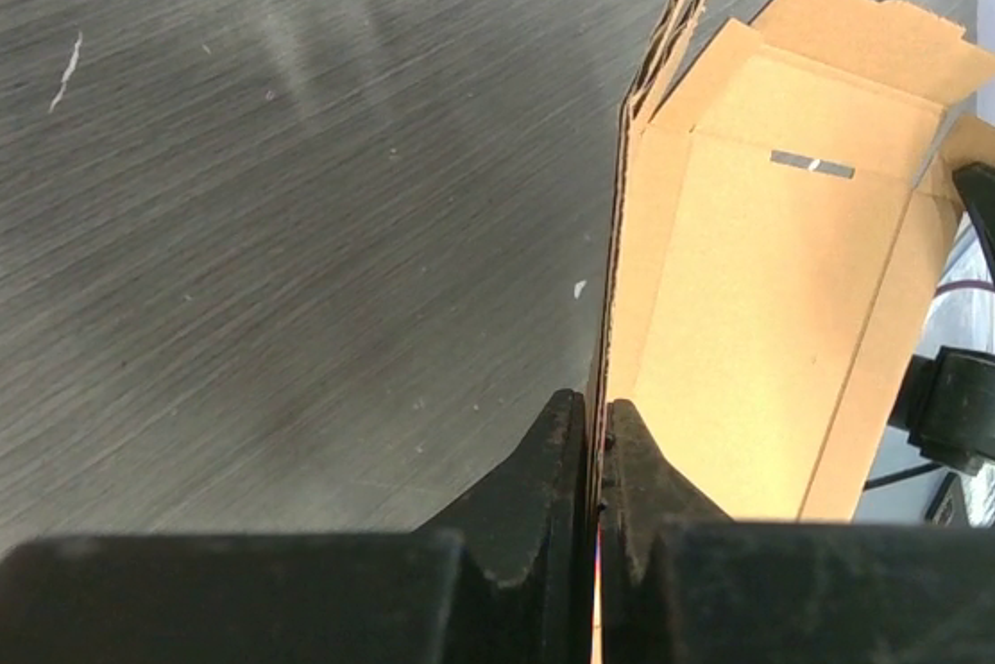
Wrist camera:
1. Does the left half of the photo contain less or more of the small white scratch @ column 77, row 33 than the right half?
more
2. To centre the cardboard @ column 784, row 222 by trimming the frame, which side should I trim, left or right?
left
